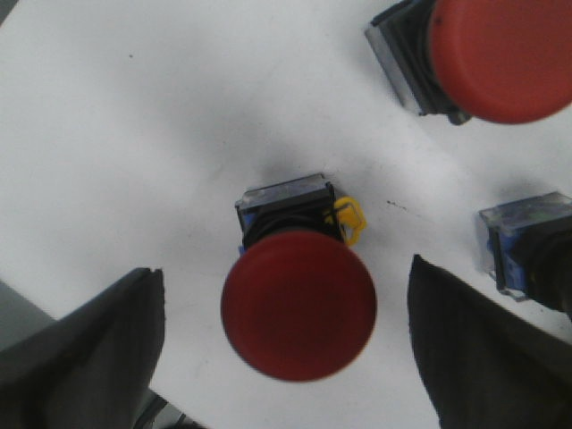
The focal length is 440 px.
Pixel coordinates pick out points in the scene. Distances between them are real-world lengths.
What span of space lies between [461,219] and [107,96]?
149 mm

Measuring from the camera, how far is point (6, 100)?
0.17m

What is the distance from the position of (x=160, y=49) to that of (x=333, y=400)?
0.17 meters

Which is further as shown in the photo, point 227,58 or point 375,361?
point 375,361

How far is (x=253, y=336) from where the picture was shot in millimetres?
108

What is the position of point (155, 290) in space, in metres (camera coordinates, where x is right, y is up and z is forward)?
(-0.033, -0.025, 0.112)

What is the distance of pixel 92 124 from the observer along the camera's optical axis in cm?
17.1

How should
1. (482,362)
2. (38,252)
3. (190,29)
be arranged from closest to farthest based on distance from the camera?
(482,362) → (190,29) → (38,252)

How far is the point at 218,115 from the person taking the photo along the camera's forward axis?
0.17 m

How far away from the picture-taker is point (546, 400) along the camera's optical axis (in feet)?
0.21

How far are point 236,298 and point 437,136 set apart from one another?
0.11 m

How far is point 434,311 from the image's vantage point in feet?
0.35

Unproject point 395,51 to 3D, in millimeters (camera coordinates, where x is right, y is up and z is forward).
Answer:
(35, 45, 140)

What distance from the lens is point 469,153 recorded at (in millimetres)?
176

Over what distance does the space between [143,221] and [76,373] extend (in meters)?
0.11

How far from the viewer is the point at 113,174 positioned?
0.576 feet

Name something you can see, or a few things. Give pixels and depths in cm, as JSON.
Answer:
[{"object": "red button", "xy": [298, 299], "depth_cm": 10.6}]

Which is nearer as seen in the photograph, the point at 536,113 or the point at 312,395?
the point at 536,113
